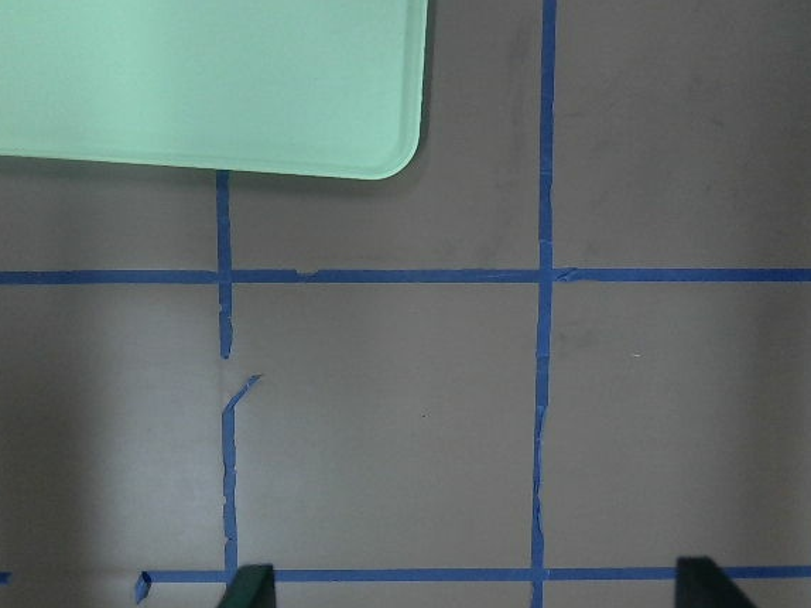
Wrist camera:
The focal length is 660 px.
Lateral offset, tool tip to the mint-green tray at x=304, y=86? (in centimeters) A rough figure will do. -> 10 cm to the left
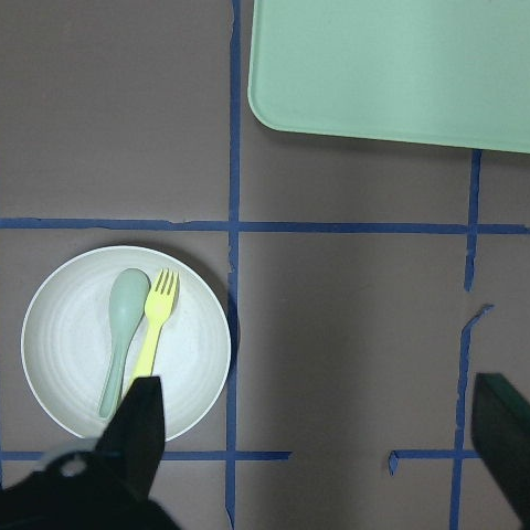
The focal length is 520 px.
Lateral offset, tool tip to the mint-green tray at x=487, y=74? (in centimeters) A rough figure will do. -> 18 cm to the right
